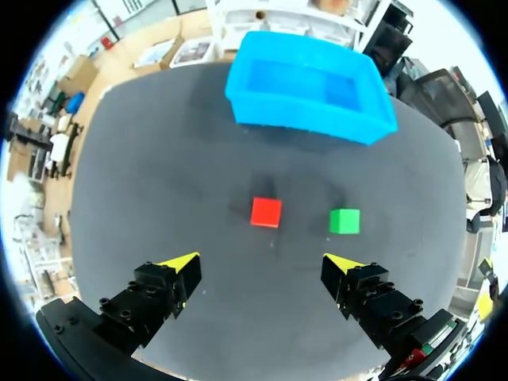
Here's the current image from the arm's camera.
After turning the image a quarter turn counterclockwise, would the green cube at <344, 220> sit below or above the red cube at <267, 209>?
above
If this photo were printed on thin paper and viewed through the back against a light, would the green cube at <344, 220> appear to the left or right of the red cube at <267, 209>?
left
